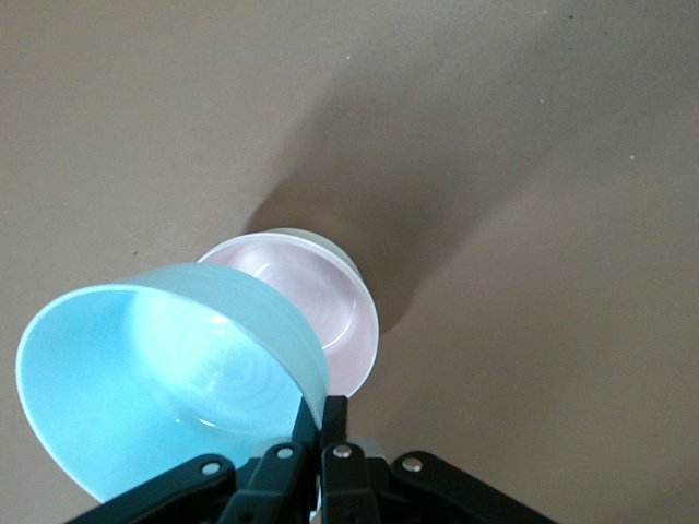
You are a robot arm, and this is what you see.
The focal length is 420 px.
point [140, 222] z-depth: 10.7 in
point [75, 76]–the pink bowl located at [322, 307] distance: 7.8 in
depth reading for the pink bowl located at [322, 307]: 10.5 in
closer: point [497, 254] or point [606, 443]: Point [497, 254]
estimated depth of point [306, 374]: 5.5 in
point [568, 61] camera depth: 8.7 in
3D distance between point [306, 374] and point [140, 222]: 7.5 in
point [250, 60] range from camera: 9.3 in
